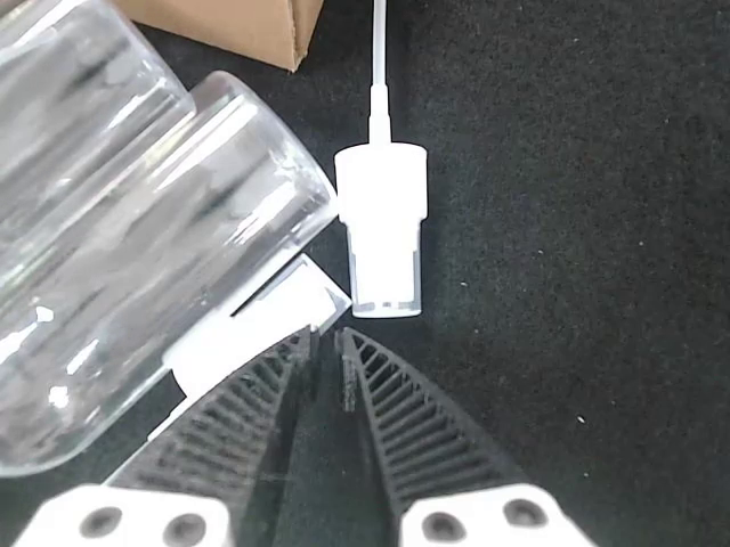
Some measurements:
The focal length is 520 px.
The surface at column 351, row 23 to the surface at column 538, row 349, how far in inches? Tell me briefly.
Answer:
Just about 4.1 in.
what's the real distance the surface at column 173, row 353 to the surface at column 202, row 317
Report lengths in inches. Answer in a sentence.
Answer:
I get 0.5 in.
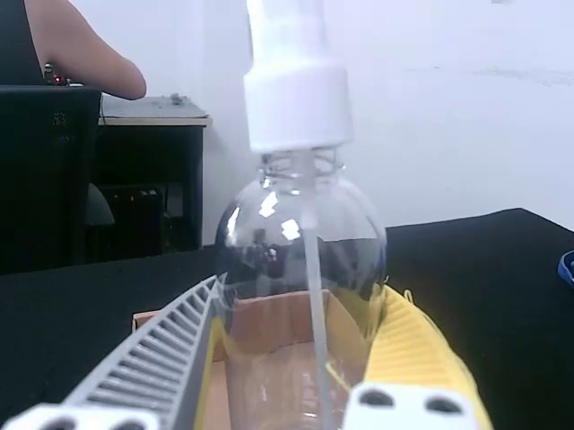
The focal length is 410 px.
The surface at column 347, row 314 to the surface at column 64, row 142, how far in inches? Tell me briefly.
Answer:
Just about 24.7 in.
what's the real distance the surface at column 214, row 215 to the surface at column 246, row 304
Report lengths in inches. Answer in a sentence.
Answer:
I get 70.3 in.
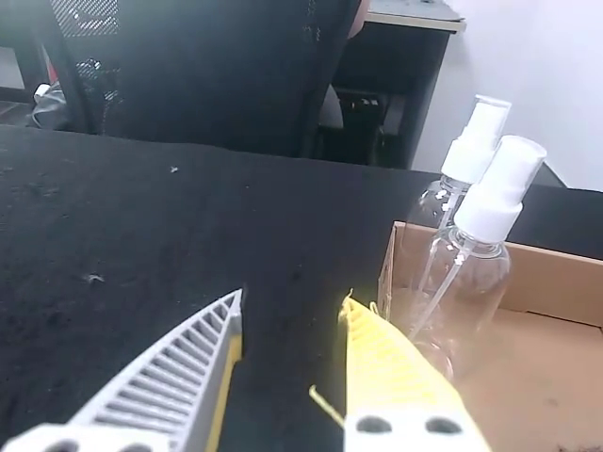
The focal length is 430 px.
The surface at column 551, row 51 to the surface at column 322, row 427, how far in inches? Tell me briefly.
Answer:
Just about 56.5 in.
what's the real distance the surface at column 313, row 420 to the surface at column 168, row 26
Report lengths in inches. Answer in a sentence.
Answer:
I get 22.3 in.
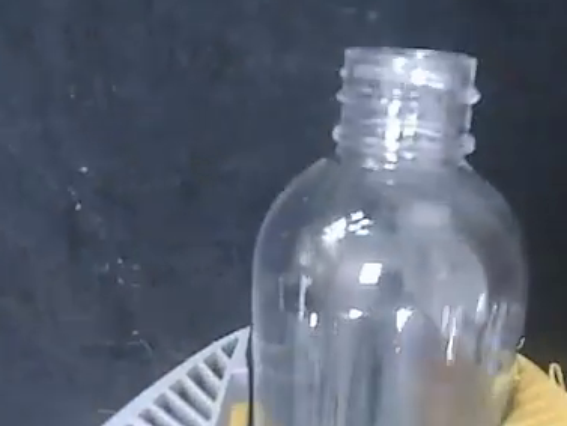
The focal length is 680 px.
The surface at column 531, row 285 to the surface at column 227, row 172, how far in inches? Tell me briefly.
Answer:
Just about 2.4 in.
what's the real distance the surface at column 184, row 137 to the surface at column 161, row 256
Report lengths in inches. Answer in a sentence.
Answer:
I get 0.9 in.
